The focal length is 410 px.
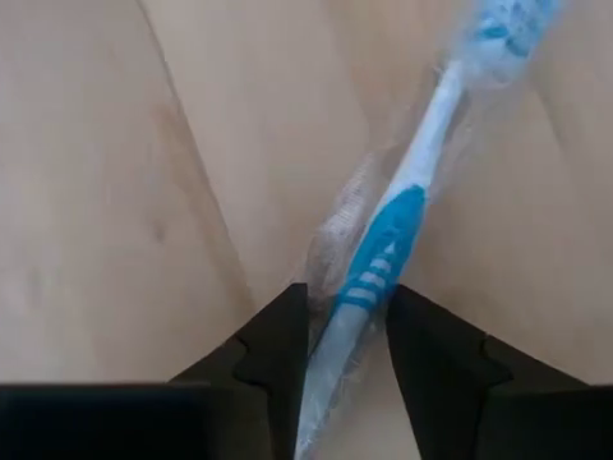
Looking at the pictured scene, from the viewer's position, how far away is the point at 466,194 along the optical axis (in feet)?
0.369

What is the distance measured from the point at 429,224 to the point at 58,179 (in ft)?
0.338

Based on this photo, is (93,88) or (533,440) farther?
(93,88)

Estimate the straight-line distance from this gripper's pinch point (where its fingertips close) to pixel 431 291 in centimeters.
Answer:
2.3

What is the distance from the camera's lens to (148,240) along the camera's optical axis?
0.372 feet

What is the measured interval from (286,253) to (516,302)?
0.210ft

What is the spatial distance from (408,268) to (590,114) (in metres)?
0.067

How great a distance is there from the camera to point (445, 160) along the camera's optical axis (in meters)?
0.113

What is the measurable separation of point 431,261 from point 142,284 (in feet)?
0.259

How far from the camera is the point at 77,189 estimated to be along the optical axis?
0.374ft

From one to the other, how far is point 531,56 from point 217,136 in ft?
0.293

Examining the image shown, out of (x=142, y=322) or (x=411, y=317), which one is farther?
(x=142, y=322)

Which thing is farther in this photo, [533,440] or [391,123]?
[391,123]

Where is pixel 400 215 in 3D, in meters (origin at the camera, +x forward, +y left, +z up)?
(0.097, -0.022, 0.003)

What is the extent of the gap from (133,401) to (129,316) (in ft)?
0.281

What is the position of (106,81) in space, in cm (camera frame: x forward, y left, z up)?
(11.5, 5.5, 4.1)

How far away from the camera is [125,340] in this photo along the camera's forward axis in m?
0.113

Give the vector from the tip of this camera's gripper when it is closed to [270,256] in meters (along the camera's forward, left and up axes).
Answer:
(0.003, 0.021, 0.013)

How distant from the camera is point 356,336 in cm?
9.8

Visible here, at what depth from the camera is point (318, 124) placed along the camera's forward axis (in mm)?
114

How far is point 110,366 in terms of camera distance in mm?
113

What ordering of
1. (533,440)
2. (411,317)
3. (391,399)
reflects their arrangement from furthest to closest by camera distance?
(391,399) > (411,317) > (533,440)

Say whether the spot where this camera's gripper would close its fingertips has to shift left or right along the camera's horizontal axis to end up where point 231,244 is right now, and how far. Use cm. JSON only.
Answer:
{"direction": "left", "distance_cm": 3.2}

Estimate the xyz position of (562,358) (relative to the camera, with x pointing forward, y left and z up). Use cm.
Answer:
(11.1, -7.0, -3.5)

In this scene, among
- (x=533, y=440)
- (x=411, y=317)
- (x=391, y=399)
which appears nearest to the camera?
(x=533, y=440)

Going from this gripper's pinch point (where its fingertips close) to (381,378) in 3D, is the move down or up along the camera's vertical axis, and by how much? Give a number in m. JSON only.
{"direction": "down", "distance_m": 0.019}

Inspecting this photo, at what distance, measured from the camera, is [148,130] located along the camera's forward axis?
0.114 meters
